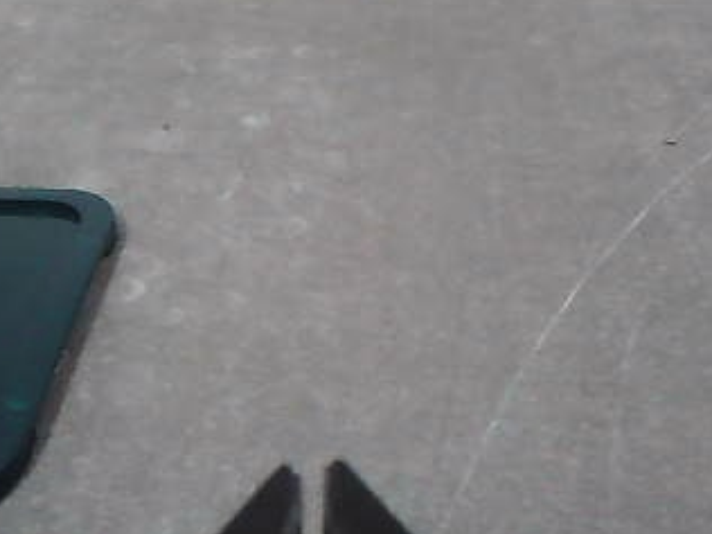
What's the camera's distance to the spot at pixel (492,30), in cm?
I'd estimate 56.6 cm.
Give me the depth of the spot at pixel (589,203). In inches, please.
The camera is 16.1 in from the spot at pixel (589,203).
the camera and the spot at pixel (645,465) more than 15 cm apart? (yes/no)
yes
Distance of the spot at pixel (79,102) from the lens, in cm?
The spot at pixel (79,102) sits about 47.1 cm away.
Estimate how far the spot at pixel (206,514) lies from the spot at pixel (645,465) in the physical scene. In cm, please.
I'd say 12.3 cm.
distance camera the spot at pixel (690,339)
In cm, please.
Estimated at 34.0 cm.
